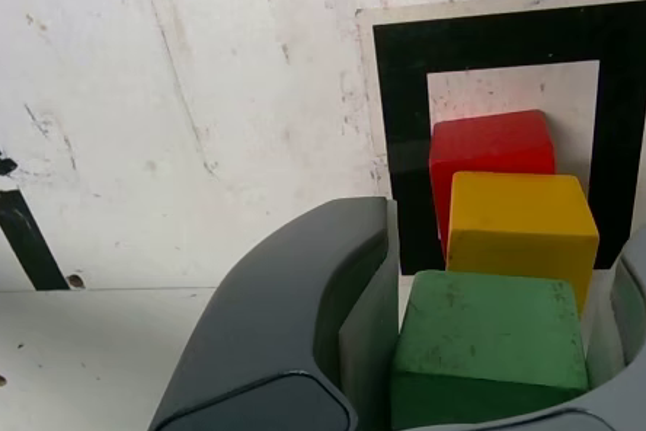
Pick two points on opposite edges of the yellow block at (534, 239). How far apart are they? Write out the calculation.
Physical span: about 3.9 cm
Edge pixels: (450, 233), (596, 245)
Span in pixels = sqrt((596 - 450)^2 + (245 - 233)^2) = 146 px
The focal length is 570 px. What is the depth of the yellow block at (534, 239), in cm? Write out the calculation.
Distance from the camera = focal length * physical span / span in pixels = 570 * 3.9 / 146 = 15.2 cm
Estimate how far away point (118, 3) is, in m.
0.21
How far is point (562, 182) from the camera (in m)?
0.18
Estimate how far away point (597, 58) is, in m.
0.20
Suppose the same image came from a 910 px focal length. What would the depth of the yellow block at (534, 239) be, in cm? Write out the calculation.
Distance from the camera = focal length * physical span / span in pixels = 910 * 3.9 / 146 = 24.3 cm
